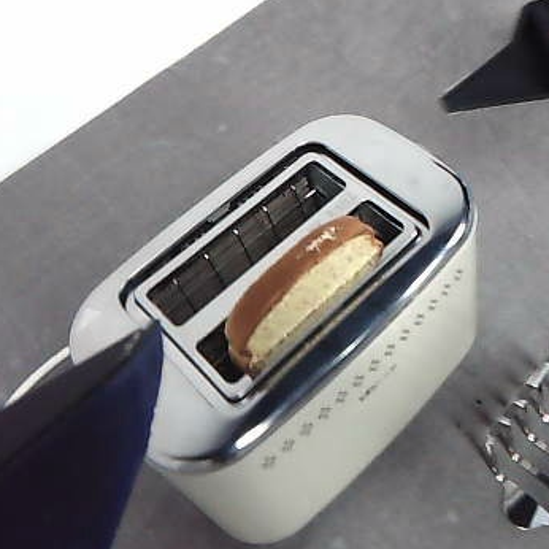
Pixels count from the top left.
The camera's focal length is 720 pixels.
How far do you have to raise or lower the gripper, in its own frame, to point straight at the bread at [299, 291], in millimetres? Move 123 millimetres down.
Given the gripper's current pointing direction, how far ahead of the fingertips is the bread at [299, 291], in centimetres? I'd say 25.2 centimetres.
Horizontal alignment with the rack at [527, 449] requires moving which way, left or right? Should be right.
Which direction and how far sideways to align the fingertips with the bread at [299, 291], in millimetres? Looks like 34 millimetres left.
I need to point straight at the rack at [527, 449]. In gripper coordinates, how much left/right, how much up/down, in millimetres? It's 124 millimetres right and 285 millimetres down in the gripper's frame.
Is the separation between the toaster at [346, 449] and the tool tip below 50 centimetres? Yes.
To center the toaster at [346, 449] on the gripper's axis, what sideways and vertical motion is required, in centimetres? You'd move 0.7 centimetres left and 24.6 centimetres down.
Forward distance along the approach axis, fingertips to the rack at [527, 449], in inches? Around 12.4 inches to go.
